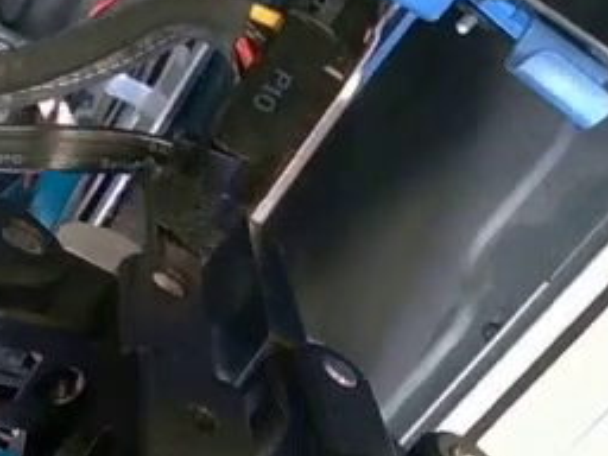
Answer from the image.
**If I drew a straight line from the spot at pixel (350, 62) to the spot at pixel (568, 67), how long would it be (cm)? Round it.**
3 centimetres

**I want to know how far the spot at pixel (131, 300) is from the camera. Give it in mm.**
The depth is 105 millimetres.

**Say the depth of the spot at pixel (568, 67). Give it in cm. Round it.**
The spot at pixel (568, 67) sits about 15 centimetres away.

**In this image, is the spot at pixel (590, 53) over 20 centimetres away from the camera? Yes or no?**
No

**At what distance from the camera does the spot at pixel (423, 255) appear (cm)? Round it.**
I'd estimate 21 centimetres.

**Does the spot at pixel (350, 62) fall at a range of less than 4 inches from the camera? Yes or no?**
No

